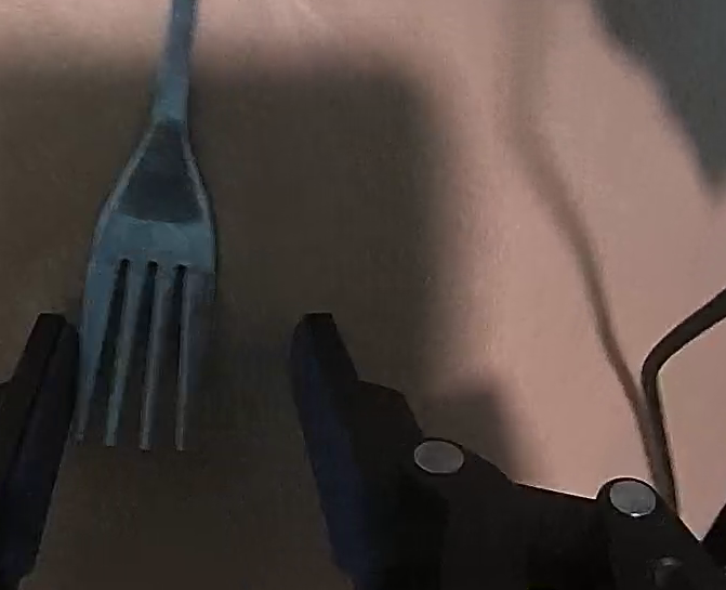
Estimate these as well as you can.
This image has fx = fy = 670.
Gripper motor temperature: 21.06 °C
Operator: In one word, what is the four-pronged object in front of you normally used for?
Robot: Eating
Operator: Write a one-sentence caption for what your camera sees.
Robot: A metal fork lies on a shadowed, pinkish surface between the open jaws of a black gripper.
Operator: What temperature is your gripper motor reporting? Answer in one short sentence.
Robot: My gripper motor is reporting 21.06 °C.
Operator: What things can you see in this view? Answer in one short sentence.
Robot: I can see a metal fork, my black gripper jaws, a dark cable and a pinkish surface with shadows on it.
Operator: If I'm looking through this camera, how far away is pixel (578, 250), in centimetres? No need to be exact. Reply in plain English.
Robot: The estimated depth of pixel (578, 250) from the camera is 16 cm.
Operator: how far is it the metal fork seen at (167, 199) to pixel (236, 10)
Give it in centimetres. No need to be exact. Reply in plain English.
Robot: As the crow flies, the metal fork seen at (167, 199) to pixel (236, 10) is 5 cm.
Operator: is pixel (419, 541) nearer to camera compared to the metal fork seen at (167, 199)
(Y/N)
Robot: Y
